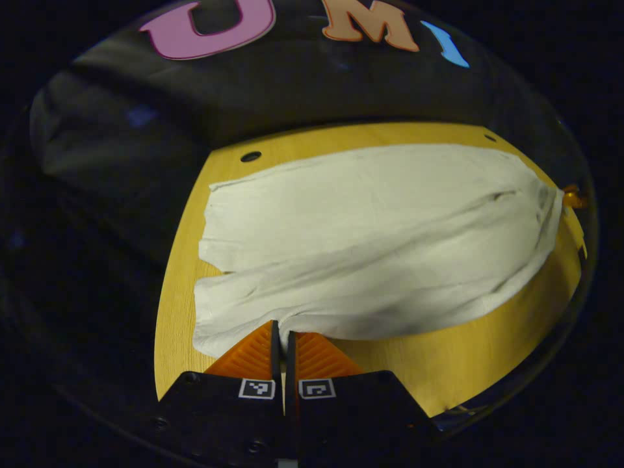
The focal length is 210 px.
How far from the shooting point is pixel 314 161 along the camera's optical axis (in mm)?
338

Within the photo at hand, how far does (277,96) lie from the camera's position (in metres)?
0.37

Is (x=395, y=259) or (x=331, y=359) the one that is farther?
(x=395, y=259)

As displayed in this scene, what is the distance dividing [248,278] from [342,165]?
9.69 inches

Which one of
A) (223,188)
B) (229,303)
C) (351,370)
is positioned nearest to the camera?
(351,370)

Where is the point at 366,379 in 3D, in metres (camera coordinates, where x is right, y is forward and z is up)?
(0.025, 0.063, -0.066)

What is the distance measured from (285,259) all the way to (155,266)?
610 mm

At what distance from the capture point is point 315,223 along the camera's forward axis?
246 millimetres

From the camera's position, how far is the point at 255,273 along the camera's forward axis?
0.645 feet

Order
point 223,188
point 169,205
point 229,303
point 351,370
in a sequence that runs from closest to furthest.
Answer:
point 351,370 → point 229,303 → point 223,188 → point 169,205

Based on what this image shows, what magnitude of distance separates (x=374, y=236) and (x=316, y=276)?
0.264ft

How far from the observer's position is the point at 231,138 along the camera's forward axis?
17.38 inches

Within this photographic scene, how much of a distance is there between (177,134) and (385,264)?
1.844ft

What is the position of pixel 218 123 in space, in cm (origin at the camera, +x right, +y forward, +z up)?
(-21.5, 39.8, 30.8)

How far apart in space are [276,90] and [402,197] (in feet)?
1.23

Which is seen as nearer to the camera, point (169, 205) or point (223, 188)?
point (223, 188)

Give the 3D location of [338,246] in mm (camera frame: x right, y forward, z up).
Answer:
(28, 214, -15)

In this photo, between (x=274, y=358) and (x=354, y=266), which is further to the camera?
(x=354, y=266)

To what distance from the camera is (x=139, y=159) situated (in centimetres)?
37.2

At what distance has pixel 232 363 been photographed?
0.08m

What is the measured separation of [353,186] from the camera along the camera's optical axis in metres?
0.28

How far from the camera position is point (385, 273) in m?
0.18

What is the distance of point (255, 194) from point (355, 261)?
0.19 metres
